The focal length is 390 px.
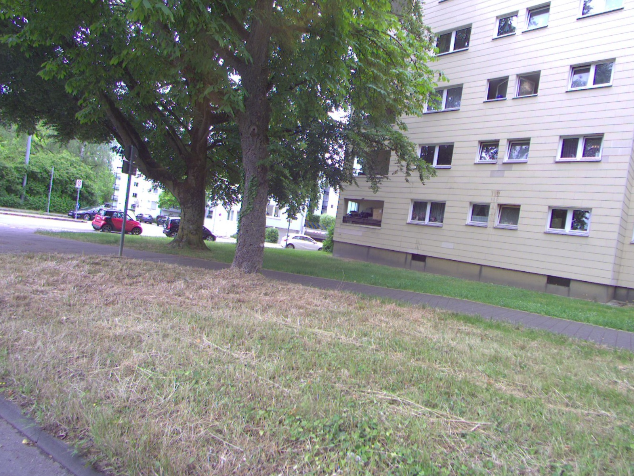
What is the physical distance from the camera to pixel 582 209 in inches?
548

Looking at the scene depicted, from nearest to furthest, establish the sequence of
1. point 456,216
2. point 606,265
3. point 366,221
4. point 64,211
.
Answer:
point 606,265, point 456,216, point 366,221, point 64,211

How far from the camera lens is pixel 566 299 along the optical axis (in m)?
12.7

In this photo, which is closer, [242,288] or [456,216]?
[242,288]

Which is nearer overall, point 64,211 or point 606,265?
point 606,265

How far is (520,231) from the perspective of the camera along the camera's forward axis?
50.2ft

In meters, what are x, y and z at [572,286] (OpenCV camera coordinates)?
(9.45, 1.71, 13.88)

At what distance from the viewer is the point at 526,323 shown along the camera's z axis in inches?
282

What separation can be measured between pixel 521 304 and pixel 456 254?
287 inches

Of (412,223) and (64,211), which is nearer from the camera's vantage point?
(412,223)

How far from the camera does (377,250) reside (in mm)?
20401

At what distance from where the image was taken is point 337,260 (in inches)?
772

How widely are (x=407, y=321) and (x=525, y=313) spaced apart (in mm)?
4594

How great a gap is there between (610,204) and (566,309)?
5800 millimetres

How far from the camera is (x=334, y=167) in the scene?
52.7 ft

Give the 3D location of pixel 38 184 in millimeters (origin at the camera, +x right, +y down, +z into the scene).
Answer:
(-26416, -4863, 38936)

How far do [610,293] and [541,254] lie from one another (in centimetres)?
256

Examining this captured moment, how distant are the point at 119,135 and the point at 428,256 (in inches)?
549

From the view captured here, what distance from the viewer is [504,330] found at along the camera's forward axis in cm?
637

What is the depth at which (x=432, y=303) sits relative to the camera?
28.4 ft

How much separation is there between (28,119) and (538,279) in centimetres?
2075

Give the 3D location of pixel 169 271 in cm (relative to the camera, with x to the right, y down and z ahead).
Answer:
(-306, 67, 832)

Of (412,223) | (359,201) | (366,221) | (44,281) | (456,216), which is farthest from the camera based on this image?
(359,201)
